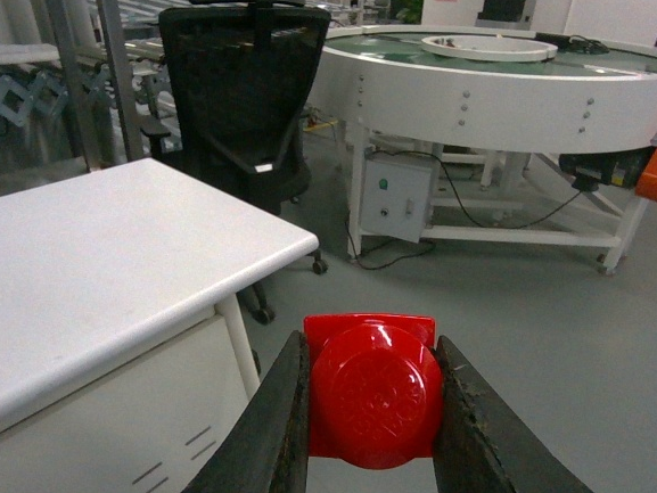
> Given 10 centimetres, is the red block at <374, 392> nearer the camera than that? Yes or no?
Yes
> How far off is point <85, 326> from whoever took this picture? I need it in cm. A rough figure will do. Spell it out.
Fifty centimetres
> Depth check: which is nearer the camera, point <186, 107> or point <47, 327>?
Point <47, 327>
